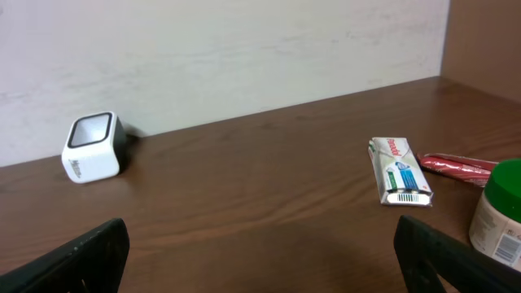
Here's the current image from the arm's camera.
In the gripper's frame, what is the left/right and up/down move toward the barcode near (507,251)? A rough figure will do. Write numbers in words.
Right by twenty-one centimetres / down by ten centimetres
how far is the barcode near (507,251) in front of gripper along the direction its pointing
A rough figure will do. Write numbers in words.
Nine centimetres
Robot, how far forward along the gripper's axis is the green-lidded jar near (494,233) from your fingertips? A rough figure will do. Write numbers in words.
Ten centimetres
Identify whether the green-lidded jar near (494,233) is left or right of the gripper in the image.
Right
